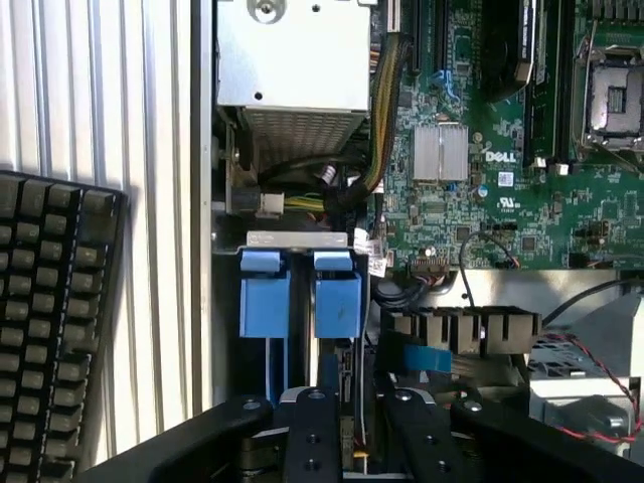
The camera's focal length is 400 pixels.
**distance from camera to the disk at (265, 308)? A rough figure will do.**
18 cm

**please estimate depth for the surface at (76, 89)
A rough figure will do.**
31 cm

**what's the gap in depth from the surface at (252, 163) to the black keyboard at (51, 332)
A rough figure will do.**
8 cm

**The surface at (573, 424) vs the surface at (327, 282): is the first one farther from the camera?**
yes

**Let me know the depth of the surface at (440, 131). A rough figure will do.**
31 cm

